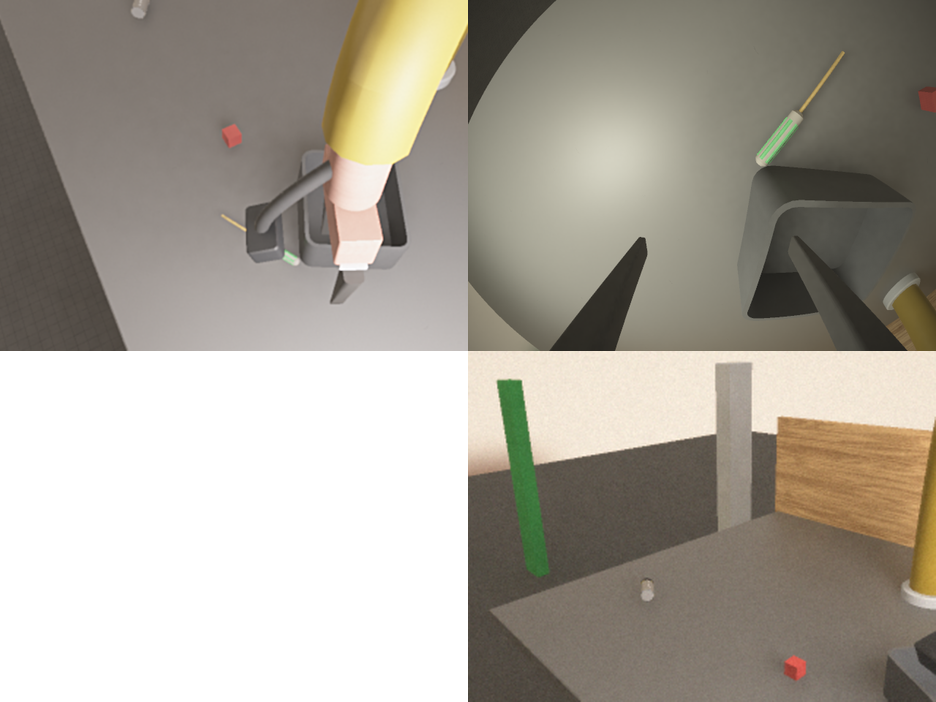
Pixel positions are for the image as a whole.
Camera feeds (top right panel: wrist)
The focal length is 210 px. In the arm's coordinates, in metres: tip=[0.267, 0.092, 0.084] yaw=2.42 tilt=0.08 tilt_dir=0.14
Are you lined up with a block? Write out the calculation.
Block: pixel (926, 99)
Spot straight below the gripper: (717, 190)
Error right in the image ≈ 0.225 m
Error up in the image ≈ 0.110 m
Image right, in the arm's axes = (cos(yaw), sin(yaw)) = (cos(2.42), sin(2.42)) = (-0.751, 0.661)
Image up, in the arm's axes = (-sin(yaw), cos(yaw)) = (-0.661, -0.751)
Move = error right × image right + error up × image up = 0.225 × (-0.751, 0.661) + 0.110 × (-0.661, -0.751) = (-0.242, 0.066) m
Goal = tip + move = (0.267, 0.092) + (-0.242, 0.066) = (0.025, 0.158) m
Distance to move = √((-0.242)² + 0.066²) = 0.251 m
Lined up (within 0.02 m)? 0.251 ≥ 0.02, so no
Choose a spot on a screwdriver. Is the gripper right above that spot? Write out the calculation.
Screwdriver: pixel (788, 125)
Spot straight below the gripper: (717, 190)
Error right in the image ≈ 0.051 m
Error up in the image ≈ 0.060 m
Image right, in the arm's axes = (cos(yaw), sin(yaw)) = (cos(2.42), sin(2.42)) = (-0.751, 0.661)
Image up, in the arm's axes = (-sin(yaw), cos(yaw)) = (-0.661, -0.751)
Move = error right × image right + error up × image up = 0.051 × (-0.751, 0.661) + 0.060 × (-0.661, -0.751) = (-0.078, -0.011) m
Goal = tip + move = (0.267, 0.092) + (-0.078, -0.011) = (0.189, 0.081) m
Distance to move = √((-0.078)² + (-0.011)²) = 0.079 m
Lined up (within 0.02 m)? 0.079 ≥ 0.02, so no
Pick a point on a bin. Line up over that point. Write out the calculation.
Bin: pixel (825, 230)
Spot straight below the gripper: (717, 190)
Error right in the image ≈ 0.114 m
Error up in the image ≈ -0.043 m
Image right, in the arm's axes = (cos(yaw), sin(yaw)) = (cos(2.42), sin(2.42)) = (-0.751, 0.661)
Image up, in the arm's axes = (-sin(yaw), cos(yaw)) = (-0.661, -0.751)
Move = error right × image right + error up × image up = 0.114 × (-0.751, 0.661) + (-0.043) × (-0.661, -0.751) = (-0.057, 0.108) m
Goal = tip + move = (0.267, 0.092) + (-0.057, 0.108) = (0.210, 0.200) m
Distance to move = √((-0.057)² + 0.108²) = 0.122 m
Already lined up (within 0.02 m)? 0.122 ≥ 0.02, so no
